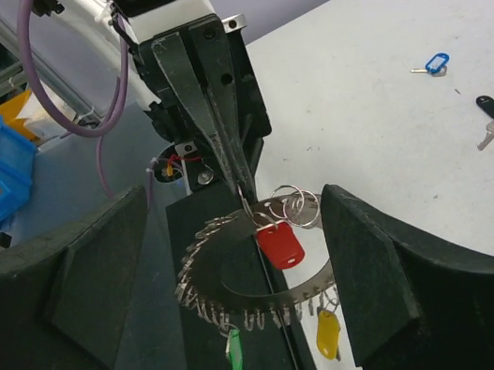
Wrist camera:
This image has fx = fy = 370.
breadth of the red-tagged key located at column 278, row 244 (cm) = 2.2
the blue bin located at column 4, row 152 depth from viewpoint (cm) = 82.6
